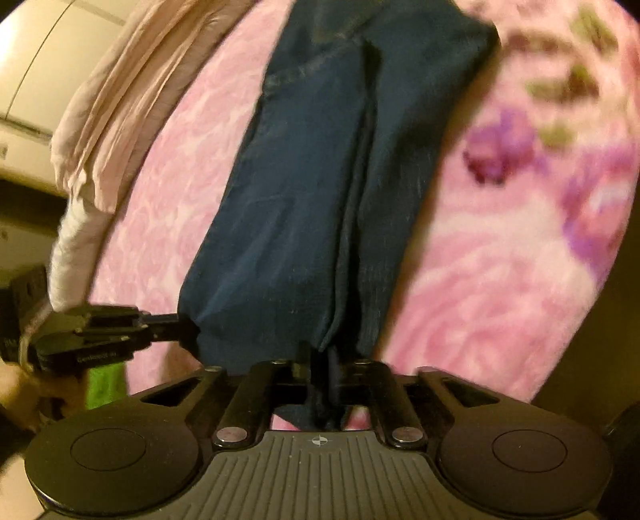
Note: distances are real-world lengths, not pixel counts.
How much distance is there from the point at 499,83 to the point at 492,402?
0.624ft

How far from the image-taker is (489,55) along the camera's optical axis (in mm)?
138

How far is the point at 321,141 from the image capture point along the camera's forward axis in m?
0.183

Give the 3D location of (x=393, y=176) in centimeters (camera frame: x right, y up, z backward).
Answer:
(4.7, 5.6, -16.0)

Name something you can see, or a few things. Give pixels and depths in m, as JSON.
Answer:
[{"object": "pale pink cloth", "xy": [128, 101], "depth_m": 0.494}]

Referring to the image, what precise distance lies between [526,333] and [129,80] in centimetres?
77.8

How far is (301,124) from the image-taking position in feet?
0.656

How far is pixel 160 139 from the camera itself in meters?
0.528

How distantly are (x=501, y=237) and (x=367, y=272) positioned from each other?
0.075 metres

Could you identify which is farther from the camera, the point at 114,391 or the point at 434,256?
the point at 114,391

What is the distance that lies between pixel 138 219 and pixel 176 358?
1.054 feet

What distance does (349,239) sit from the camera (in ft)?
0.515

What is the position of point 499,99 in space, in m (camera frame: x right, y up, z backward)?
(0.119, 0.111, -0.136)

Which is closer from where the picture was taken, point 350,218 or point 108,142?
point 350,218

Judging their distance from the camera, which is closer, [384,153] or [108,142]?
[384,153]

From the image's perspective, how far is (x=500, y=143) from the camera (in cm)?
13.4

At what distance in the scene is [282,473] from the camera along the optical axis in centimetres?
4.7

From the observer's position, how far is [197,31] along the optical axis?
47.7 cm
